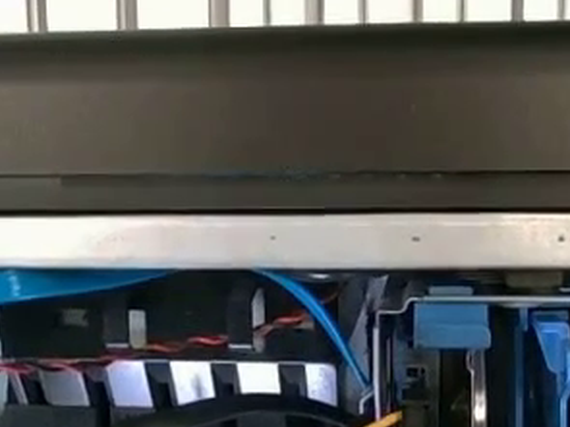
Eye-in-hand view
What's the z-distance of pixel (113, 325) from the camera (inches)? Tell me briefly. The estimated depth of pixel (113, 325) from the camera is 8.8 inches.
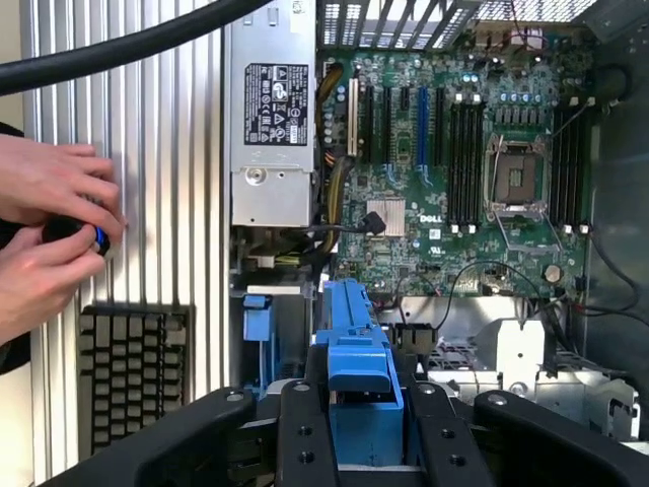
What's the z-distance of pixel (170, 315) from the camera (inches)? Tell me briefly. The estimated depth of pixel (170, 315) from the camera is 18.6 inches.
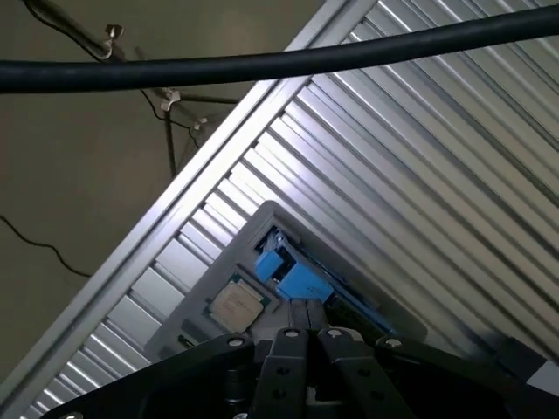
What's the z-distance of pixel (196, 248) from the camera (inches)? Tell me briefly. The estimated depth of pixel (196, 248) from the camera is 13.8 inches.
